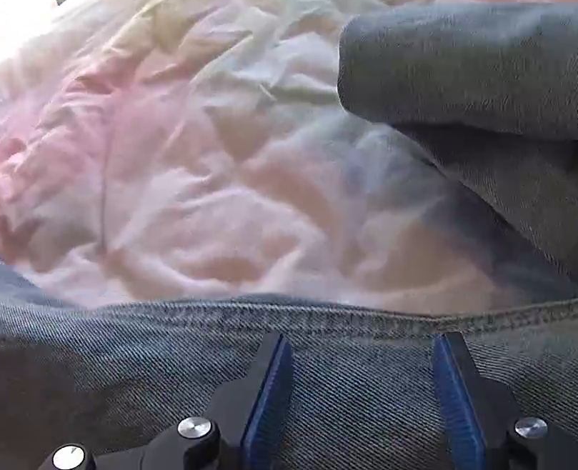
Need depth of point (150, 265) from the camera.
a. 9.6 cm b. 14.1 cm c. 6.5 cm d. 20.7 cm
d. 20.7 cm
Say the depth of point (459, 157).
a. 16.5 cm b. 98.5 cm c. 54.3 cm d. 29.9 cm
a. 16.5 cm
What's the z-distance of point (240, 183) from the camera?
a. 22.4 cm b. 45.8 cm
a. 22.4 cm
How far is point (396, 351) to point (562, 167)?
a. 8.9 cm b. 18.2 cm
a. 8.9 cm
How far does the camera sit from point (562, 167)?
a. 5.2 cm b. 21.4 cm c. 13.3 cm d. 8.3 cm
c. 13.3 cm
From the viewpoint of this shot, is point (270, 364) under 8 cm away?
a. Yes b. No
b. No
